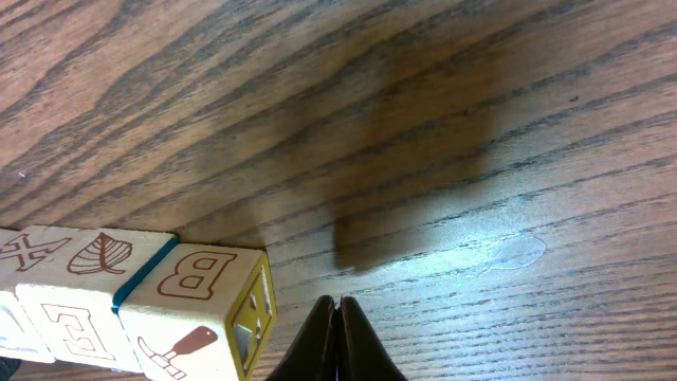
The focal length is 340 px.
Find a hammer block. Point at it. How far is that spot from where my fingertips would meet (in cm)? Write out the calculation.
Where the fingertips would meet: pixel (334, 315), depth ~ 9.5 cm
Hammer block: pixel (198, 312), depth ~ 8.5 cm
Forward = object depth - fingertip depth = 8.5 - 9.5 = -1.0 cm
Right of the fingertips ~ -3.4 cm
Down from the fingertips ~ -0.4 cm
Distance = sqrt(forward**2 + right**2 + down**2) = sqrt((-1.0)**2 + (-3.4)**2 + (-0.4)**2) = 3.6 cm
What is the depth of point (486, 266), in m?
0.097
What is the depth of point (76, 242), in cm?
11.0
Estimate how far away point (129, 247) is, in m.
0.106
